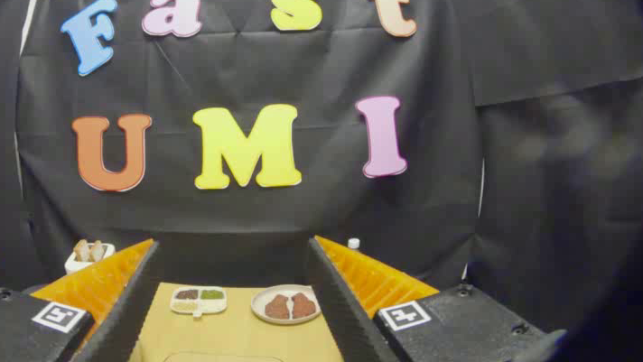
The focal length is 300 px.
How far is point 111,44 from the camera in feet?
2.400

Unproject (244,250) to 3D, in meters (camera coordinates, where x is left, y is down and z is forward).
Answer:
(0.251, 0.281, 0.961)

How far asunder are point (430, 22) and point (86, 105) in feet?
4.788

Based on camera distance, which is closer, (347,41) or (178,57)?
(178,57)

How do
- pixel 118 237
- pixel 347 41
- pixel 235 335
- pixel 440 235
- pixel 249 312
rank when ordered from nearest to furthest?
pixel 235 335 → pixel 249 312 → pixel 118 237 → pixel 347 41 → pixel 440 235

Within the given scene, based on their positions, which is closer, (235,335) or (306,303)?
(235,335)

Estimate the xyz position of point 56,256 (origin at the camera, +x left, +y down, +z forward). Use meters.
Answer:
(0.989, 0.425, 0.762)

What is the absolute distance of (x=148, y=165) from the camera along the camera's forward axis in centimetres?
85.6

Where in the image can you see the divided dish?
(199, 301)

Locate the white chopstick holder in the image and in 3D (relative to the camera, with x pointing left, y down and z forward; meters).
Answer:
(88, 254), at (0.608, 0.274, 0.594)

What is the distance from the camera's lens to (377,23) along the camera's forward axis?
1006 millimetres

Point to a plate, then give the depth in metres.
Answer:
(286, 305), 0.775 metres

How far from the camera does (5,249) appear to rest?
538 mm

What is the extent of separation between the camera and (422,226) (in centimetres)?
111.0

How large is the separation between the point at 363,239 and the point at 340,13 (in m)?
0.986

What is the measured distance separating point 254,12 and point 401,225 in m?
1.076

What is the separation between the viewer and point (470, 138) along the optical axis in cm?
110.9

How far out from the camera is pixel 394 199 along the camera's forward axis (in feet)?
3.523

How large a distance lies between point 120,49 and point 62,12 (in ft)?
1.243

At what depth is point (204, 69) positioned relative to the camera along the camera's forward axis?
878mm
